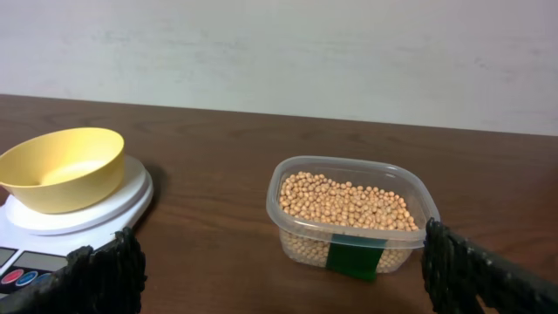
(1) By how much should the gripper move forward to bring its tips level with the scale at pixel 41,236?
Solution: 5.8 in.
(2) The green label: how far in front of the fingers, along the direction the hand points?
Solution: 5.0 in.
(3) Is the bowl at pixel 63,168 within a radius of 30 in around the gripper fingertips?
Solution: Yes.
(4) For alignment with the green label, how much vertical motion in the tool frame does the gripper need?
Solution: Down by 5.0 in.
(5) Where is the green label left-right relative to the gripper fingers, and how far?
Solution: Right by 2.8 in.
